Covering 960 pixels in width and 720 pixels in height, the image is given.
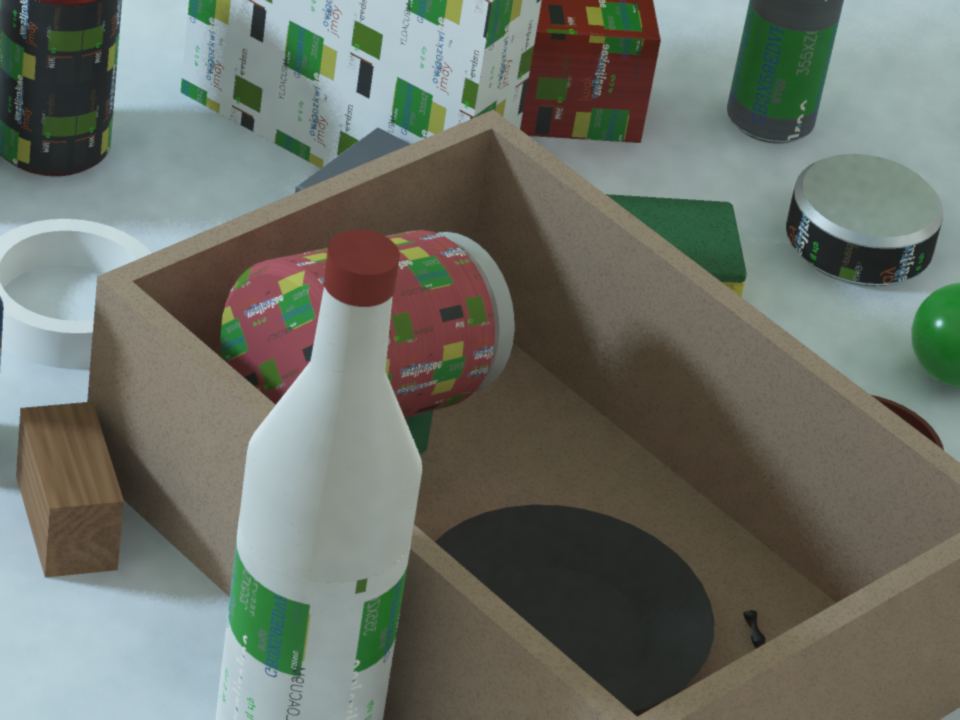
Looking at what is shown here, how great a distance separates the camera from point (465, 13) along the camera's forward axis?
189.7 cm

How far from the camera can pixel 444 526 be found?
1.80 m

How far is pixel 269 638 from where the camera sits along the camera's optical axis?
156.7 cm

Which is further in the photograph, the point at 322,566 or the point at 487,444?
the point at 487,444

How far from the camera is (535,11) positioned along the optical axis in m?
1.93

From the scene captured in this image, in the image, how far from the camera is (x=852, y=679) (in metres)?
1.64

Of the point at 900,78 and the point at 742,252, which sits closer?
the point at 742,252

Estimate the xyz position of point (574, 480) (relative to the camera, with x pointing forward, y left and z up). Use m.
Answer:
(1.836, -0.048, -0.062)

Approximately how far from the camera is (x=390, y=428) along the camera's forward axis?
1.52 metres

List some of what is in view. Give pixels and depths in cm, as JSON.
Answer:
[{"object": "can", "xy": [864, 219], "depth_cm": 198.9}, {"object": "plate", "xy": [594, 594], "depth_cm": 176.6}]

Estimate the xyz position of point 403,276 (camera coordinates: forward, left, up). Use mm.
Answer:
(1720, 37, 40)

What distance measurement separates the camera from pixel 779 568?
1804 mm

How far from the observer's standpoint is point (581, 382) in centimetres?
188.3

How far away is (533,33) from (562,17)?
0.10m

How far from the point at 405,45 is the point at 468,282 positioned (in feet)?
0.77

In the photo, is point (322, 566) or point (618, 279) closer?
point (322, 566)

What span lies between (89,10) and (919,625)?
0.57 metres

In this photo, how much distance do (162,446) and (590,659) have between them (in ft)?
0.76
